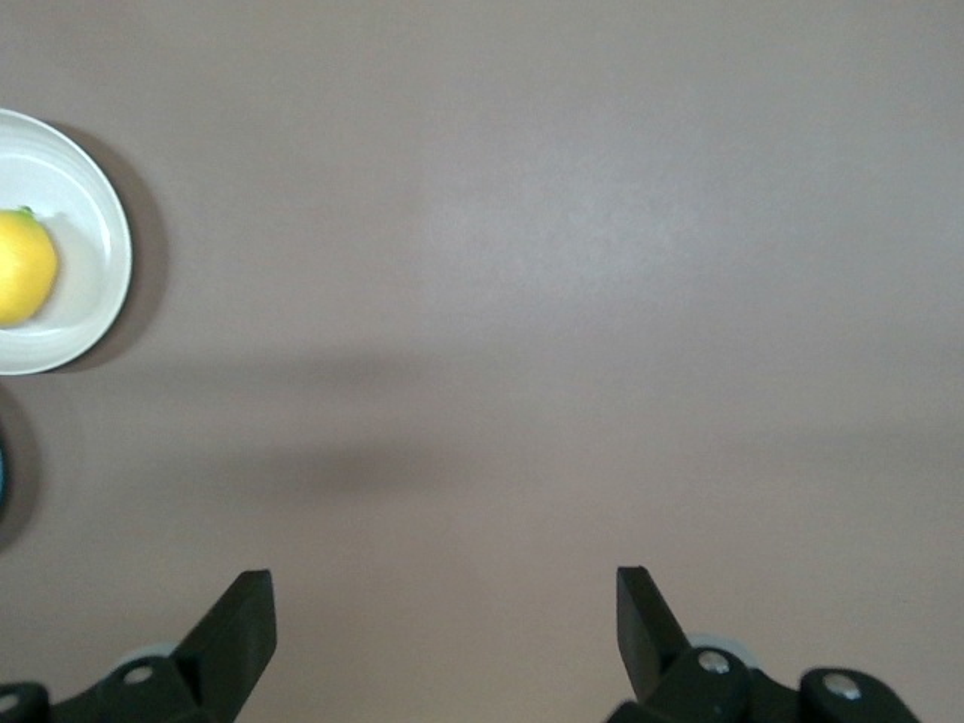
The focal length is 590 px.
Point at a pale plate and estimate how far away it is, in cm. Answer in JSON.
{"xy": [48, 173], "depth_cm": 44.0}
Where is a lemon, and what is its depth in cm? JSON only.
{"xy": [27, 255], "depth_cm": 41.6}
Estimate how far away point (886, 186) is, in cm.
47.2
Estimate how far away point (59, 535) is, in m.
0.485
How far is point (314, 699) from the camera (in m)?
0.509
